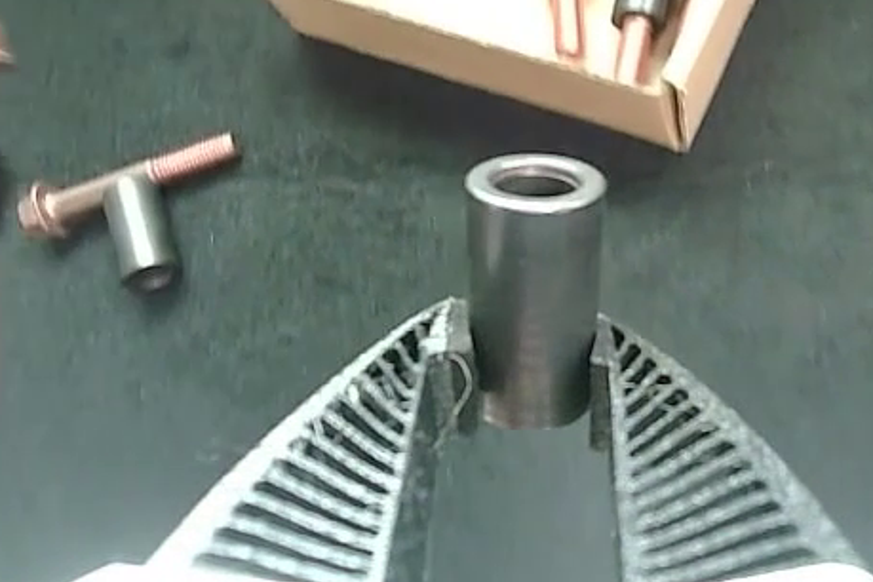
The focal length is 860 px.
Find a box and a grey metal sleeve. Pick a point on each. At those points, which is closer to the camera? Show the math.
Box: at (446, 42), depth ≈ 26.7 cm
Grey metal sleeve: at (537, 278), depth ≈ 11.7 cm
Compare the depths: 11.7 < 26.7
Answer: grey metal sleeve
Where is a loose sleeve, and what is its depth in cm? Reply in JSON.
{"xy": [137, 232], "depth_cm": 28.3}
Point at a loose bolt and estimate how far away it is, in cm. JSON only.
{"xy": [82, 200], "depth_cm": 29.6}
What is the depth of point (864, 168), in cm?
25.3
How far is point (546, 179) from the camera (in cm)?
12.7
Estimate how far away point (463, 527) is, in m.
0.241
